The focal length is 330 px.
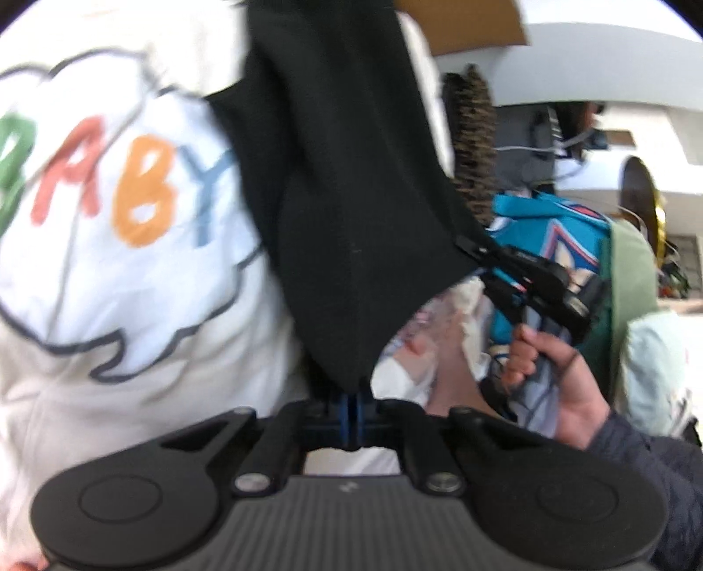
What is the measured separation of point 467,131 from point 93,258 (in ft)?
1.66

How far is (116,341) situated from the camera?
0.264 ft

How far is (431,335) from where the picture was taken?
399 millimetres

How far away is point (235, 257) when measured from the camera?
122 millimetres

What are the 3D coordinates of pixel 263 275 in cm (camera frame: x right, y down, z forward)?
(-3.6, -1.3, 13.2)

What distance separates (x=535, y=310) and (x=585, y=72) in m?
0.51

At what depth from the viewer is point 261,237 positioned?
129 millimetres

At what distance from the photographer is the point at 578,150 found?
74.8 cm

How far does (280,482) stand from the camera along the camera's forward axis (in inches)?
2.40

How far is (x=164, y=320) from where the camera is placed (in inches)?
3.74

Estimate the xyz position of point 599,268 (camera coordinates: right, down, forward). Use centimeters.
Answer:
(45.1, -6.8, 47.4)

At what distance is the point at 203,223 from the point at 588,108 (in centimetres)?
95.8

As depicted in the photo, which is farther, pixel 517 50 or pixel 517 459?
pixel 517 50

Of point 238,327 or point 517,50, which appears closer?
point 238,327

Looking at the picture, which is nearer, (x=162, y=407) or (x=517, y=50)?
(x=162, y=407)

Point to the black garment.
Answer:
[347, 211]

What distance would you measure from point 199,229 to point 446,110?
500mm

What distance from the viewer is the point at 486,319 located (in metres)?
0.63
